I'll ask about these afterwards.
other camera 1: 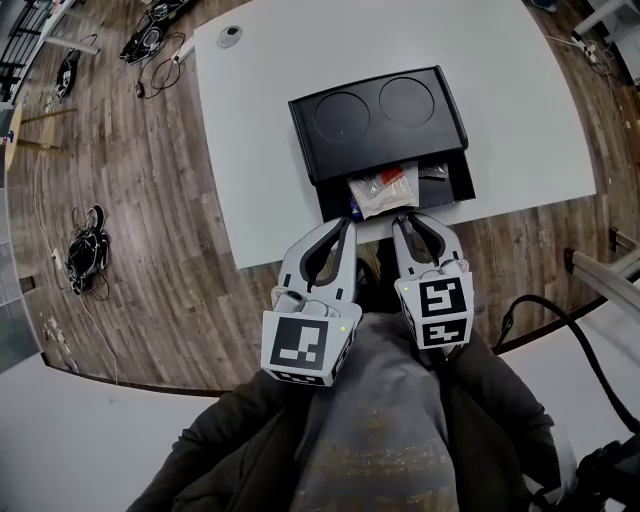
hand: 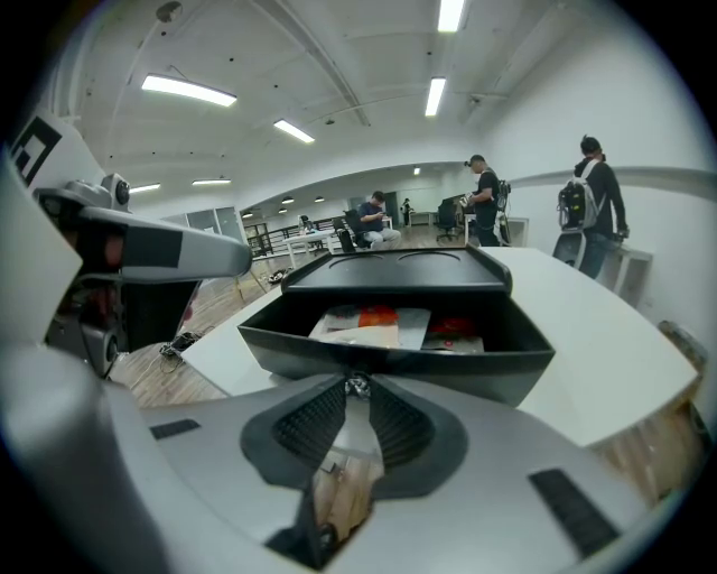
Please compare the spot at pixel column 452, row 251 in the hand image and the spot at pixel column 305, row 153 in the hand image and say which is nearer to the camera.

spot at pixel column 452, row 251 in the hand image

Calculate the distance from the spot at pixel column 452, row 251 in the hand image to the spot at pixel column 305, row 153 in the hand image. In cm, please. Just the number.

518

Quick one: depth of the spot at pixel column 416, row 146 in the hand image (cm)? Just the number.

327

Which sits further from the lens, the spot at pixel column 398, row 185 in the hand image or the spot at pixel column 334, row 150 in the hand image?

spot at pixel column 398, row 185 in the hand image

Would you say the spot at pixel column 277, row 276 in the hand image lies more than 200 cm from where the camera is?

yes

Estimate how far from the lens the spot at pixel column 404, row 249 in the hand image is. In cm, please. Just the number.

26

